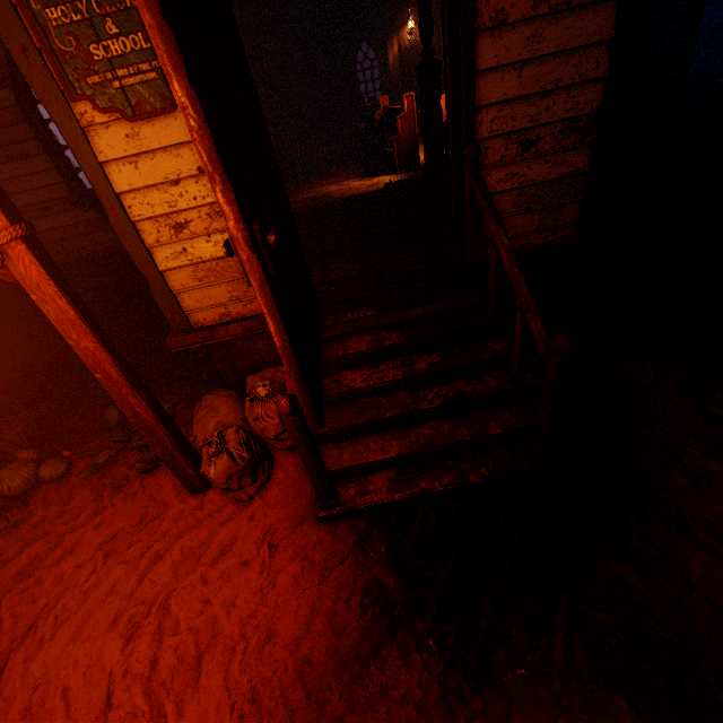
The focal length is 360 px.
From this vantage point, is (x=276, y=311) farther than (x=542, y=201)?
No

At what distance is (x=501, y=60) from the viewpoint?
255cm

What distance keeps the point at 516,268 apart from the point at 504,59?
4.94 ft

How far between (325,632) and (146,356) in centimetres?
455

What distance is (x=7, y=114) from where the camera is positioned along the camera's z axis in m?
5.49

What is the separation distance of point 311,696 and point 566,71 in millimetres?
4355

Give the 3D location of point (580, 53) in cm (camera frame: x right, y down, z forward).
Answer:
(157, -221, 259)

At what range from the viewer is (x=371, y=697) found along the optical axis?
1.89 metres

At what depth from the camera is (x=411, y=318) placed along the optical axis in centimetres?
317

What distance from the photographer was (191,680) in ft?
6.92

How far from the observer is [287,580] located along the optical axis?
2436mm

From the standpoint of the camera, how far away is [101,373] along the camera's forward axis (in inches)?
92.9

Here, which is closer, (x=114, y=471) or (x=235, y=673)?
(x=235, y=673)

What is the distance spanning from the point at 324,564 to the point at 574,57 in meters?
4.00

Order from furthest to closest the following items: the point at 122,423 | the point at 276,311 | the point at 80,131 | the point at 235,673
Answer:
the point at 122,423 → the point at 80,131 → the point at 235,673 → the point at 276,311

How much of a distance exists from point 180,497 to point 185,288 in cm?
185

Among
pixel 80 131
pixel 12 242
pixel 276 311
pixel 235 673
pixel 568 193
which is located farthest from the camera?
pixel 568 193

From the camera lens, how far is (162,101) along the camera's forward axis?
8.07ft

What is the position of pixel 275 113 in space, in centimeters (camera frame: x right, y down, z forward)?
(-333, -954, 1391)

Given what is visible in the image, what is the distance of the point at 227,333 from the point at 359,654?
2709 millimetres

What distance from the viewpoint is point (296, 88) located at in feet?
44.4

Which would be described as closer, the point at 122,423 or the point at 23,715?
the point at 23,715

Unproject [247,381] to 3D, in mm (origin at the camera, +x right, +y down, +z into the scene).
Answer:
(-1165, 203, 3711)
